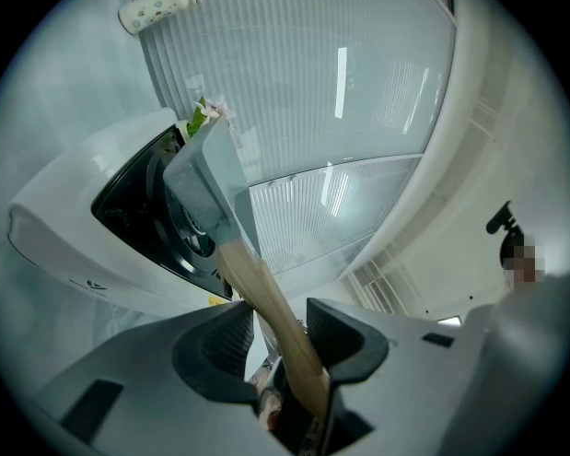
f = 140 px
How far does the camera sit from the spot at (313, 236)? In cm, please.
112.4 centimetres.

Which of the spot at (273, 329) and the spot at (307, 281) is at the greater distance from the camera?
The spot at (307, 281).

Estimate, in the real 3D scene, the distance from the spot at (263, 134) to the spot at (297, 218). In cm, please.
53.3 centimetres.

Depth check: which is nearer the camera, the spot at (253, 287) or the spot at (297, 218)?
The spot at (253, 287).

How much distance separates the camera from the spot at (254, 175)? In cm, please.
54.3 centimetres.

Looking at this photo, what's the depth of the spot at (263, 134)? In cm, please.
43.8 centimetres.

